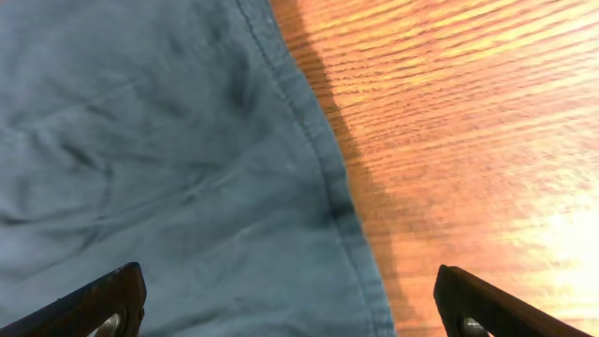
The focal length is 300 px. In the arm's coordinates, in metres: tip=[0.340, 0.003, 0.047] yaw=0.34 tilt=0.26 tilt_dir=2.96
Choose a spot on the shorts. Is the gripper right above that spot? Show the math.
Shorts: at (323, 168)
Where the gripper would land: (324, 201)
Gap right in the picture ≈ -0.002 m
Gap up in the picture ≈ 0.016 m
Picture right, in the arm's axes = (cos(yaw), sin(yaw)) = (cos(0.34), sin(0.34)) = (0.943, 0.333)
Picture up, in the arm's axes = (-sin(yaw), cos(yaw)) = (-0.333, 0.943)
Move = gap right * picture right + gap up * picture up = -0.002 * (0.943, 0.333) + 0.016 * (-0.333, 0.943) = (-0.007, 0.014) m
Target = tip + move = (0.340, 0.003) + (-0.007, 0.014) = (0.333, 0.017) m
Distance to move = sqrt((-0.007)^2 + 0.014^2) = 0.016 m
Lined up (within 0.02 m)? 0.016 < 0.02, so yes
